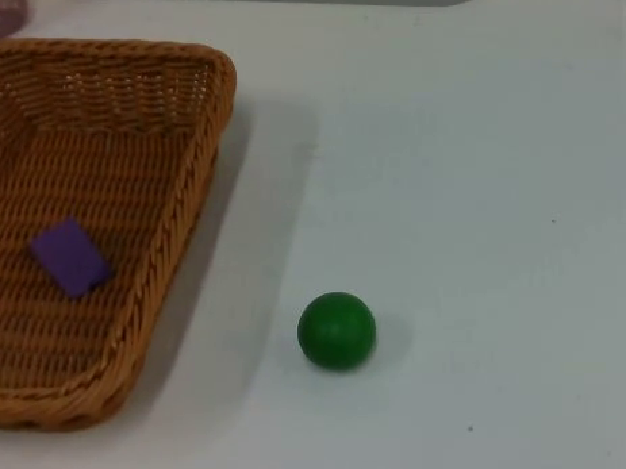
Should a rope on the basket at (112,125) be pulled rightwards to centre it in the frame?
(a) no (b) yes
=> (b) yes
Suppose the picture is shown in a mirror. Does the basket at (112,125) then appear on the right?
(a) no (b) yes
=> (b) yes
